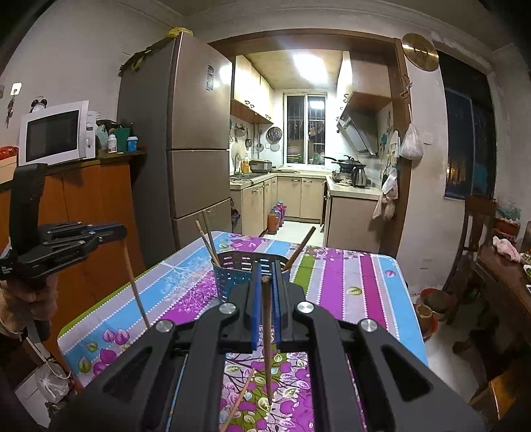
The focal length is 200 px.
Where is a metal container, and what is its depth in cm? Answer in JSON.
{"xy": [259, 165], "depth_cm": 311.4}
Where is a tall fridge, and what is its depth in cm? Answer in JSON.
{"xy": [174, 98], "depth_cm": 80.3}
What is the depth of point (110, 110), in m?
0.93
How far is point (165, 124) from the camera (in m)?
0.86
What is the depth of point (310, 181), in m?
3.13
